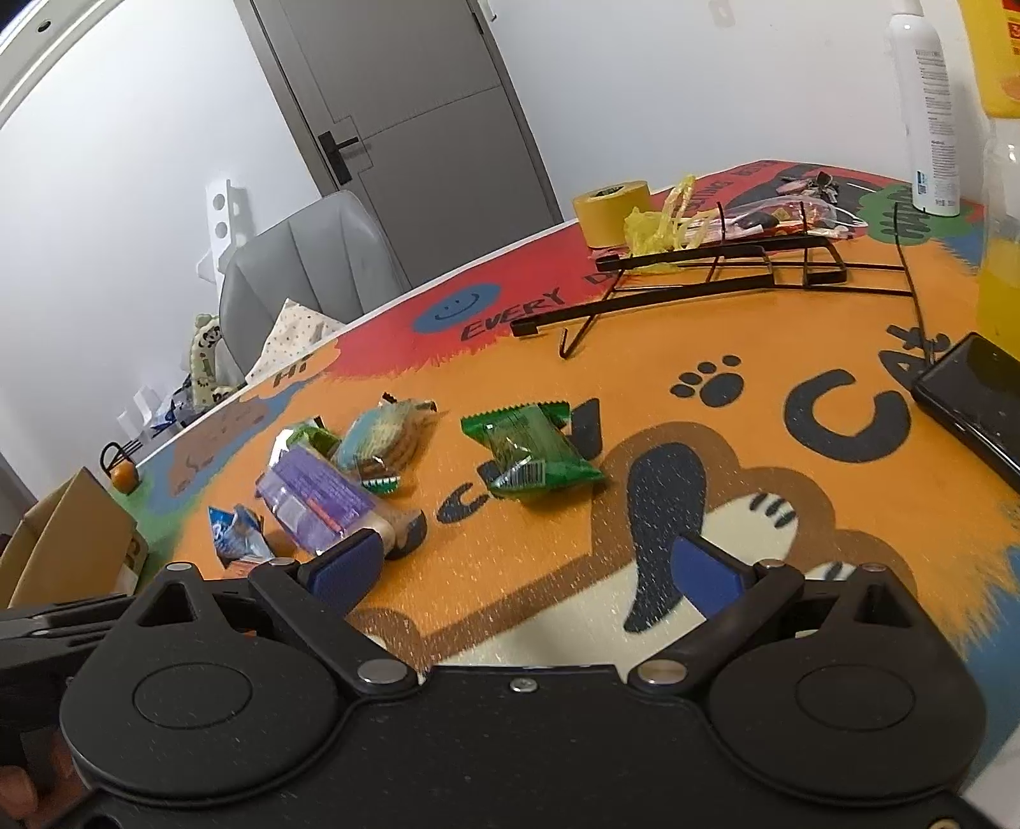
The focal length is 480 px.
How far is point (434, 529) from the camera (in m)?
0.236
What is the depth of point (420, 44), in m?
1.423
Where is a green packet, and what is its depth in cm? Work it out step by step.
Pixel: (526, 441)
Endpoints: (522, 405), (541, 492)
Apparent size = √((541 - 522)² + (492 - 405)²) = 89 px
Physical size ≈ 4.3 cm
Distance = focal length · physical size / apparent size = 480 · 4.3 / 89 = 23.2 cm
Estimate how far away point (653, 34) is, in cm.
71.0
